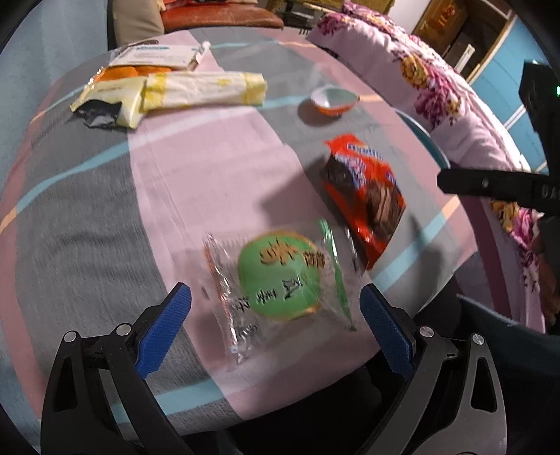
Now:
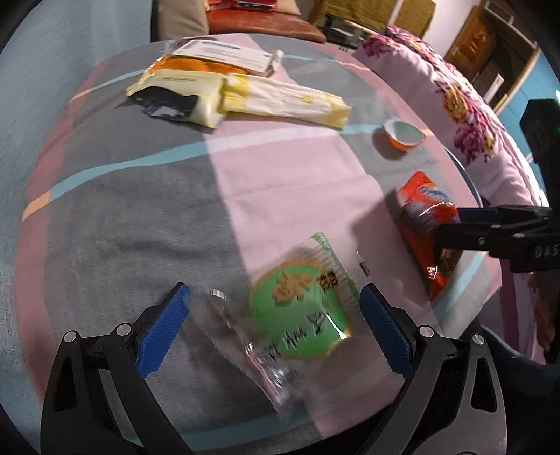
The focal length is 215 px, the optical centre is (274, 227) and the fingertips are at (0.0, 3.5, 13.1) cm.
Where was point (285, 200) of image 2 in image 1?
[188, 181]
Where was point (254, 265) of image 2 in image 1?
[156, 242]
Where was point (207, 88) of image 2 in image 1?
[130, 93]
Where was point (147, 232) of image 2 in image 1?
[80, 226]
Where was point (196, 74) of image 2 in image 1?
[124, 81]
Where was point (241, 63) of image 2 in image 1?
[167, 62]
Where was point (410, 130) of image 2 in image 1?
[344, 95]
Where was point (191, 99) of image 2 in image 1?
[118, 105]
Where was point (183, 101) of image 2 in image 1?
[113, 108]
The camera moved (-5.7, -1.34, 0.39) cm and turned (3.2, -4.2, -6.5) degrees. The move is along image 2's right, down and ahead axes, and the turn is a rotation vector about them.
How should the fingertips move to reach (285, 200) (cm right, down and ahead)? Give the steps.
In image 1: (188, 181)
Lens distortion: too large to triangulate
Estimated depth: about 15.3 cm
Right of the camera = (x - centre x) * depth / focal length = (285 - 274) * 15.3 / 215 = 0.8 cm
Down from the camera = (y - centre y) * depth / focal length = (200 - 227) * 15.3 / 215 = -1.9 cm
From the fingertips = (right, down, depth) - fingertips = (0.8, -1.9, 15.3) - (0.0, 3.5, 13.1) = (0.8, -5.4, 2.2) cm
If I closed now, would that point be between the fingertips? no
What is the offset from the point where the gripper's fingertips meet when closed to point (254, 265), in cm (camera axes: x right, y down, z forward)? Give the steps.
In image 1: (156, 242)
Lens distortion: too large to triangulate
Estimated depth: about 12.8 cm
Right of the camera = (x - centre x) * depth / focal length = (254 - 274) * 12.8 / 215 = -1.2 cm
Down from the camera = (y - centre y) * depth / focal length = (265 - 227) * 12.8 / 215 = 2.3 cm
From the fingertips = (right, down, depth) - fingertips = (-1.2, 2.3, 12.8) - (0.0, 3.5, 13.1) = (-1.2, -1.2, -0.3) cm
If I closed now, would that point be between the fingertips? maybe
